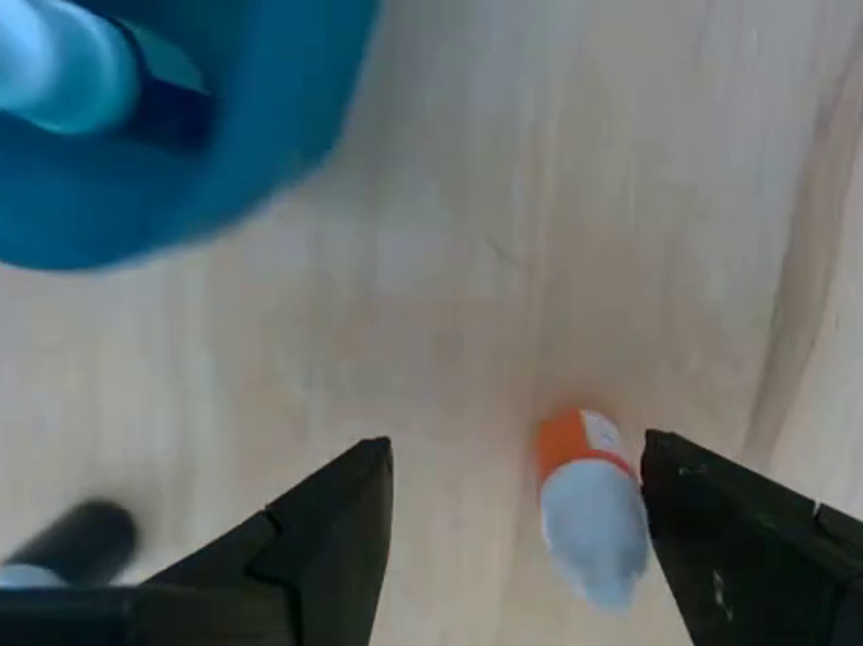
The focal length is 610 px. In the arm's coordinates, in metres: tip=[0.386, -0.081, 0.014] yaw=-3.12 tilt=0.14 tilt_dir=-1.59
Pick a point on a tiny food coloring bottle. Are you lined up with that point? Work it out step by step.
Tiny food coloring bottle: pixel (586, 521)
Spot straight below the gripper: (502, 409)
Offset right in the image ≈ 0.011 m
Offset up in the image ≈ -0.007 m
Image right, in the arm's axes = (cos(yaw), sin(yaw)) = (cos(-3.12), sin(-3.12)) = (-1.000, -0.022)
Image up, in the arm's axes = (-sin(yaw), cos(yaw)) = (0.022, -1.000)
Move = offset right × image right + offset up × image up = 0.011 × (-1.000, -0.022) + (-0.007) × (0.022, -1.000) = (-0.011, 0.007) m
Goal = tip + move = (0.386, -0.081) + (-0.011, 0.007) = (0.375, -0.074) m
Length of the move = √((-0.011)² + 0.007²) = 0.013 m
Lined up (within 0.02 m)? 0.013 < 0.02, so yes
